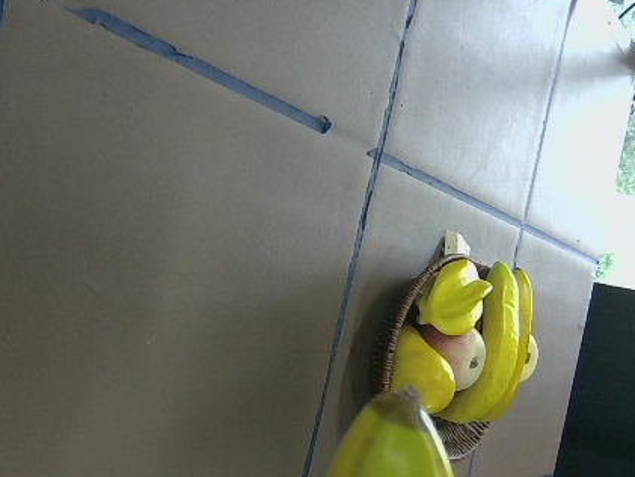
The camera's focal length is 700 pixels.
- Is the surface at (448, 341) nearer the camera than the surface at (198, 40), or is it the reverse?
- That's the surface at (198, 40).
- Roughly how far is the surface at (448, 341) from the surface at (180, 44) in the actual scene? Use metres.
- I get 0.412 meters.
- Depth order question: does the surface at (255, 304) come after the surface at (534, 314) going away from the camera? (Y/N)
- N
- Depth estimate for the surface at (85, 159), please. Use metres.
- It's roughly 0.424 meters from the lens.
- The surface at (85, 159) to the surface at (255, 304), how far? Use metres.
- The distance is about 0.201 meters.
- Give an estimate of the distance between the surface at (534, 314) and the surface at (198, 40). Use metres.
- They're about 0.788 meters apart.
